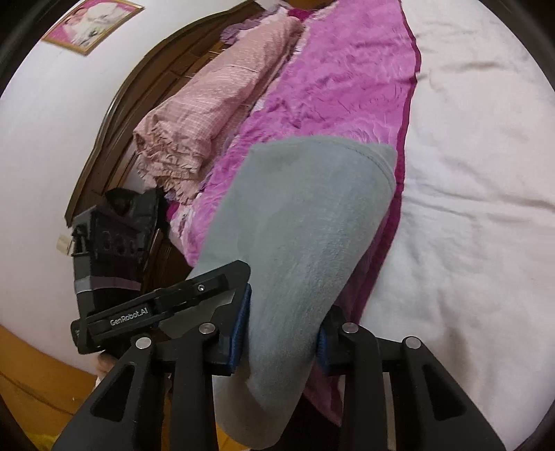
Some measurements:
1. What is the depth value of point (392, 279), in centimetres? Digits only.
11.4
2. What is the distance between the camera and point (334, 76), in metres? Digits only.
0.283
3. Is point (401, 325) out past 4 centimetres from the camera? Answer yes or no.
yes
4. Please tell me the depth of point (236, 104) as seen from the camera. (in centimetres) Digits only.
48.6
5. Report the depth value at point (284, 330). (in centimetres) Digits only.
9.2
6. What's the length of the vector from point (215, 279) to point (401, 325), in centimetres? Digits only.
12.8
